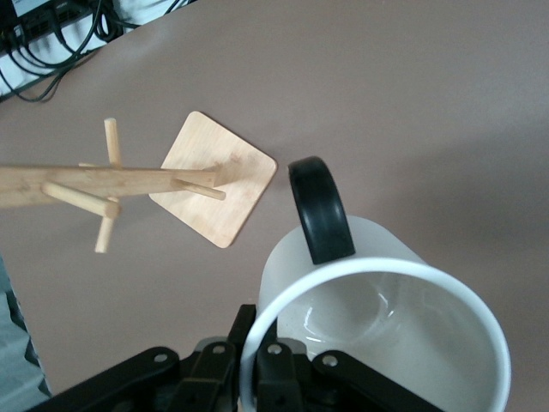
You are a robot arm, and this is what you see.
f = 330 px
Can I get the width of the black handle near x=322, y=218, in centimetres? 1.5 cm
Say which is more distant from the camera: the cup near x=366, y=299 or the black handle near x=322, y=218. That would be the cup.
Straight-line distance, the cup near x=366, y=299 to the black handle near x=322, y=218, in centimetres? My estimate is 10.2 cm.
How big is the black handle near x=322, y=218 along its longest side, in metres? I'd put the black handle near x=322, y=218 at 0.039 m.
